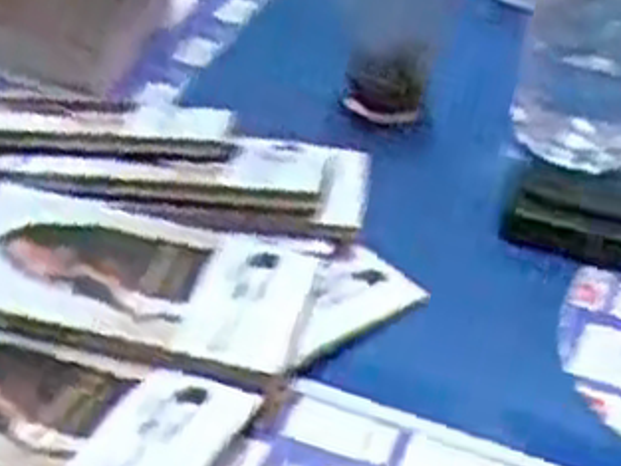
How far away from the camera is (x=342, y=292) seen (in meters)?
0.704

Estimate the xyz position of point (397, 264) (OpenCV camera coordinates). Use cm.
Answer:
(4.8, 1.8, 74.0)

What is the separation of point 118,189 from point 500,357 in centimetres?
22.1

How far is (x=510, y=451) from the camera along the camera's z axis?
633mm

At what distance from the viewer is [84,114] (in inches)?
30.63

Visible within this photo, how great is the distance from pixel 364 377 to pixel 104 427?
0.460ft

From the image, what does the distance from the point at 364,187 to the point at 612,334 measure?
0.169 m

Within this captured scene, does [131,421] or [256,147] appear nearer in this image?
[131,421]

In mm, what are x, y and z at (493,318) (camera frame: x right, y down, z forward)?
(97, 46, 719)

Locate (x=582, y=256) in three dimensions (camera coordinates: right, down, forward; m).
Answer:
(0.149, 0.013, 0.740)

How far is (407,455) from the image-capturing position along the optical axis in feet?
2.079

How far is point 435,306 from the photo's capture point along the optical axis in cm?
72.0

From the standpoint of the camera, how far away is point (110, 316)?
0.650m

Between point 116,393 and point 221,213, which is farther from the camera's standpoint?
point 221,213

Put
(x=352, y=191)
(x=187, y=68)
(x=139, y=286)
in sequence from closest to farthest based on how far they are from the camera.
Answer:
(x=139, y=286)
(x=352, y=191)
(x=187, y=68)

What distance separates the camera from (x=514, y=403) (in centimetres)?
66.8

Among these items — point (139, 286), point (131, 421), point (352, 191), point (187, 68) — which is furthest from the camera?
point (187, 68)

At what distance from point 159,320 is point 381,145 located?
0.236m

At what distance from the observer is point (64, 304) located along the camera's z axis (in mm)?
650

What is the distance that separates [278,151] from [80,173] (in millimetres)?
117

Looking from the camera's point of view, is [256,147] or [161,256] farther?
[256,147]

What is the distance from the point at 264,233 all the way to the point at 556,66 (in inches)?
8.09

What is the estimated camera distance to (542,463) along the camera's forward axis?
2.067ft
